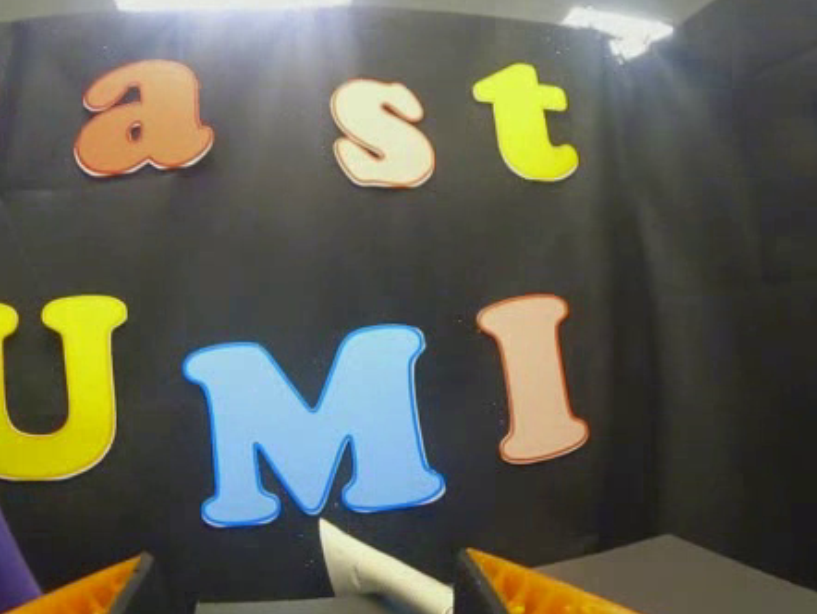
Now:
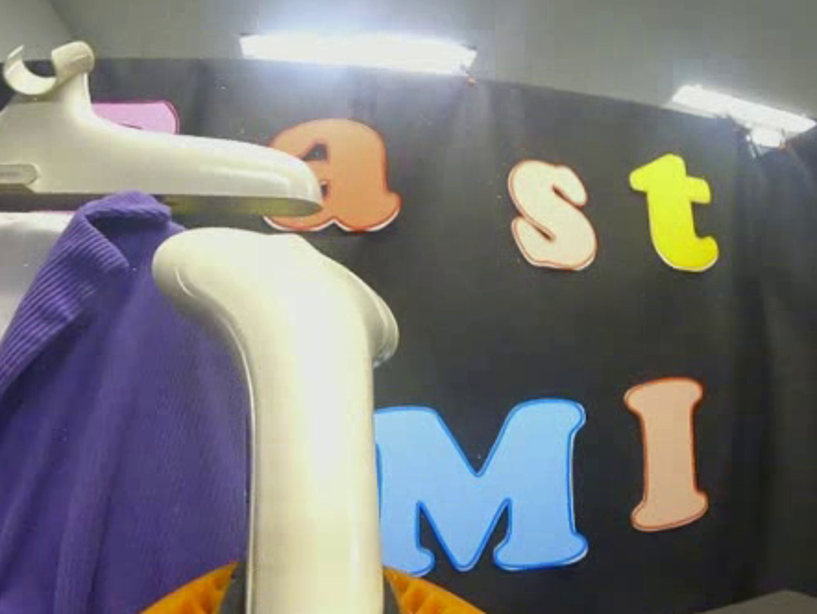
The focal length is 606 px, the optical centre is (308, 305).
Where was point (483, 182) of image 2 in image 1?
[305, 106]
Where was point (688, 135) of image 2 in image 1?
[541, 44]
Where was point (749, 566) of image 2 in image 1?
[647, 499]
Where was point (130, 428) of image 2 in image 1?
out of view
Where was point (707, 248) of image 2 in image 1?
[564, 157]
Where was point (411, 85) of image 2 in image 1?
[230, 21]
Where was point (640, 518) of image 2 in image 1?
[510, 450]
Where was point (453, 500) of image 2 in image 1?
[291, 439]
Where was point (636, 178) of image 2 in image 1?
[480, 89]
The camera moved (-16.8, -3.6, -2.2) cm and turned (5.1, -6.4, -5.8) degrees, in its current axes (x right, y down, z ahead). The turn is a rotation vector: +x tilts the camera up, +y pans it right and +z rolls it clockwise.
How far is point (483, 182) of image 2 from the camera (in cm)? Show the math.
In image 1: (305, 106)
Lens distortion: too large to triangulate
Depth ≈ 98.9 cm
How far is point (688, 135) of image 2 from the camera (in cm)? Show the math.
In image 1: (541, 44)
Lens distortion: too large to triangulate
Depth ≈ 102.8 cm
